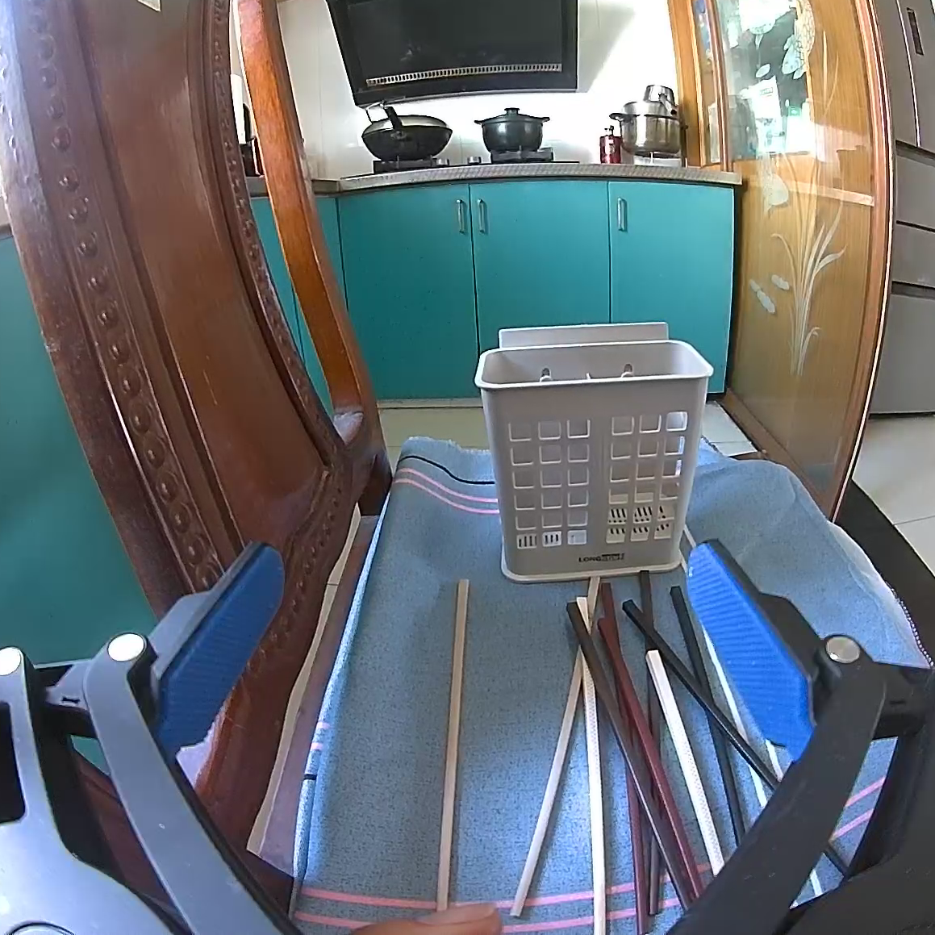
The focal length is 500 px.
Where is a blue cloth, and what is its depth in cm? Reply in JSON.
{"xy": [504, 653], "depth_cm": 28.8}
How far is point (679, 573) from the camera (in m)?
0.34
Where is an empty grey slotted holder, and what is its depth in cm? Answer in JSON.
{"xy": [593, 459], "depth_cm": 30.8}
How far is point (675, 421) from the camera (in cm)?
29.4
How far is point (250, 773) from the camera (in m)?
0.15
